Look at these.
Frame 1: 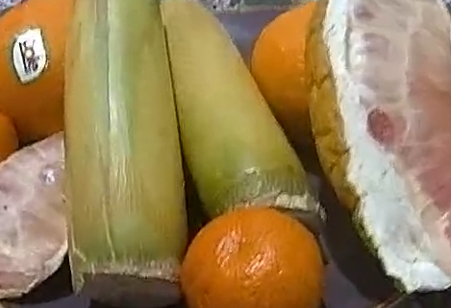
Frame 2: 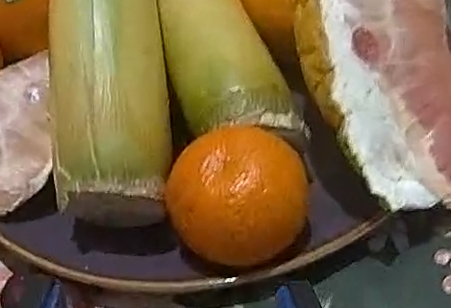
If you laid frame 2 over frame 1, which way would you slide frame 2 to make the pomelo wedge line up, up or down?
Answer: Down
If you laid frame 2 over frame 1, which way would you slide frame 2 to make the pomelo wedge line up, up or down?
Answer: Down
